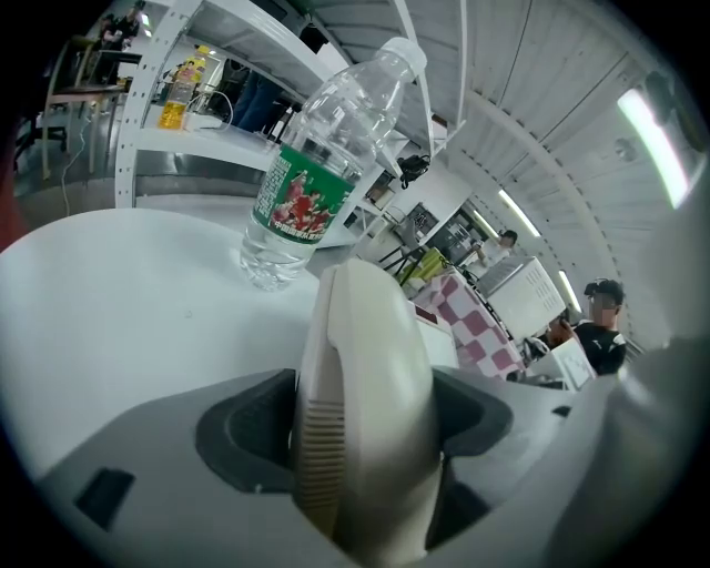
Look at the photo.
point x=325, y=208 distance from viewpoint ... 0.108 meters
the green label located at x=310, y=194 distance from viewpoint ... 0.097 meters
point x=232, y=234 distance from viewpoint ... 0.166 meters
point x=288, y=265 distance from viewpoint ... 0.139 meters
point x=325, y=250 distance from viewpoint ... 1.693 meters
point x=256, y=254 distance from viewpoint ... 0.128 meters
